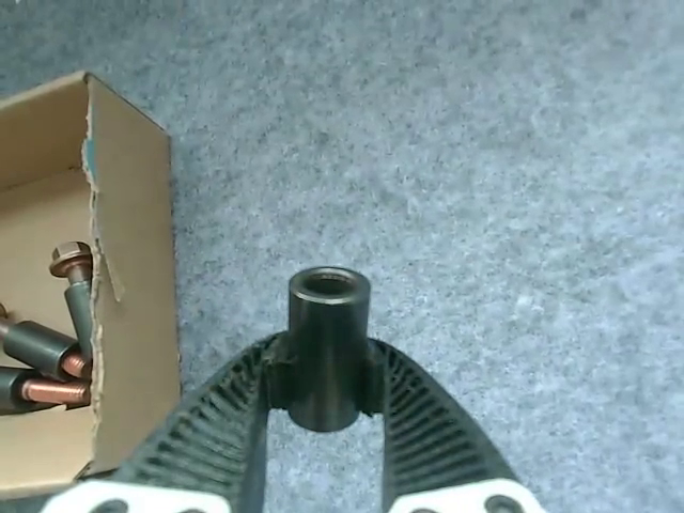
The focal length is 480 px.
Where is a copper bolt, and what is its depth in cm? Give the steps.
Position in the image: (72, 257)
Edge pixels: (71, 242), (71, 282)
Size in the image = 282 − 242 = 40 px
Physical size ≈ 1.8 cm
Depth = focal length × physical size ÷ size in the image = 480 × 1.8 ÷ 40 = 21.6 cm
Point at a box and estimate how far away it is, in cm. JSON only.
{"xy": [72, 128], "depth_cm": 21.8}
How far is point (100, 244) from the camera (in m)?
0.175
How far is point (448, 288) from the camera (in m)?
0.181
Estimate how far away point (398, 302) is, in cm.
18.5
